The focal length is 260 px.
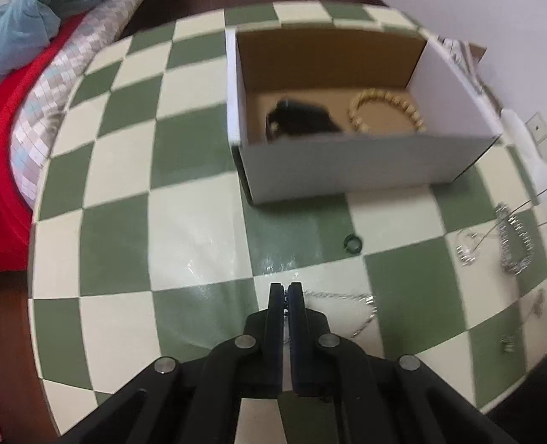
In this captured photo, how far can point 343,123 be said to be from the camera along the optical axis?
209mm

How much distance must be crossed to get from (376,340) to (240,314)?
9.4 centimetres

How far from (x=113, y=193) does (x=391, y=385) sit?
23.4 cm

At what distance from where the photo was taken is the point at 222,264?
6.82 inches

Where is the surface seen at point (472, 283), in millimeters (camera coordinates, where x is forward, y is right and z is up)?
(159, 160, -50)

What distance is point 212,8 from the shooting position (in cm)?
108.4

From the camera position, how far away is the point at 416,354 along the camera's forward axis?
145 millimetres

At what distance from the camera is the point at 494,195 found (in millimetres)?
184

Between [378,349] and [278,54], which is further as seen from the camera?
[278,54]

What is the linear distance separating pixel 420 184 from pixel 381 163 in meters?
0.063

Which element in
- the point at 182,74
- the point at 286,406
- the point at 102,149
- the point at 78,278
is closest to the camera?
the point at 286,406

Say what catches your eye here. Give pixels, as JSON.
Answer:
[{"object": "small dark ring", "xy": [353, 243]}, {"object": "thin silver chain", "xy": [349, 307]}]

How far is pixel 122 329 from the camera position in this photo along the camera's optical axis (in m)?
0.158

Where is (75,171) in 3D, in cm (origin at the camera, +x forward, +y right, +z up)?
(20.7, -20.7, 5.2)

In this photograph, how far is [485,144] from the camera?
0.424 ft

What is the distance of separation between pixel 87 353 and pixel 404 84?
38.9 cm

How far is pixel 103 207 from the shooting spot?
19.1 centimetres
